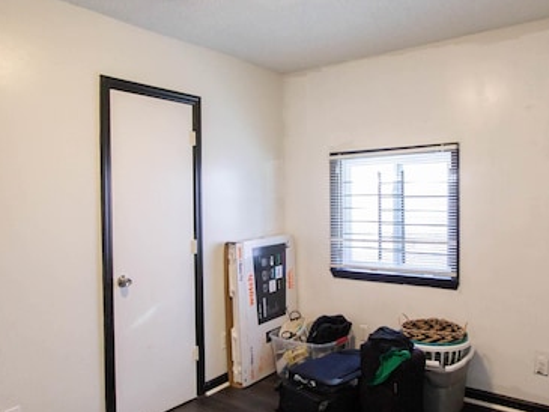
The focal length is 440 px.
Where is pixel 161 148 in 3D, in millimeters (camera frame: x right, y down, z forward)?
(-715, -370, 2879)

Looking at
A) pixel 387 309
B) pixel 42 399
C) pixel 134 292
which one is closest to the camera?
pixel 42 399

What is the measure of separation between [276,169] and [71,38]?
1815 millimetres

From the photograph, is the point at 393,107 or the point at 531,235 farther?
the point at 393,107

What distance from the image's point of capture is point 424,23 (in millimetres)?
2631

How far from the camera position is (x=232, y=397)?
3086mm

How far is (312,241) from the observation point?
144 inches

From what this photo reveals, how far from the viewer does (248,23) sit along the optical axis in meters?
2.70

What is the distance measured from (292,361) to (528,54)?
258 centimetres

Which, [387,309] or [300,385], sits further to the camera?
[387,309]

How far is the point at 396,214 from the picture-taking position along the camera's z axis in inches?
126

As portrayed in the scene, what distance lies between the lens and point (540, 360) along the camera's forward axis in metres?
2.57

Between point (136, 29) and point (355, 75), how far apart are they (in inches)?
63.2

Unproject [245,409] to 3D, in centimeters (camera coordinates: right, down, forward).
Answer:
(-18, 136, 290)

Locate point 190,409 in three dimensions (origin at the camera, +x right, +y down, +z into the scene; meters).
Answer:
(-0.55, 1.36, 2.94)

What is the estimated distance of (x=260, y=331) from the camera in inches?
133

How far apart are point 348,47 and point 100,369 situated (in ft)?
8.60

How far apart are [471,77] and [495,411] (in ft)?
7.16

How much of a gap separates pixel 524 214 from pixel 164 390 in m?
2.57

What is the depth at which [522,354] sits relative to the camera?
2.64 m

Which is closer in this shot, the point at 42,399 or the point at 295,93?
the point at 42,399

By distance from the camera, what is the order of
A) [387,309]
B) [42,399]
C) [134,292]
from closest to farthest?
[42,399]
[134,292]
[387,309]

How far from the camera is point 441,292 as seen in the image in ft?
9.71
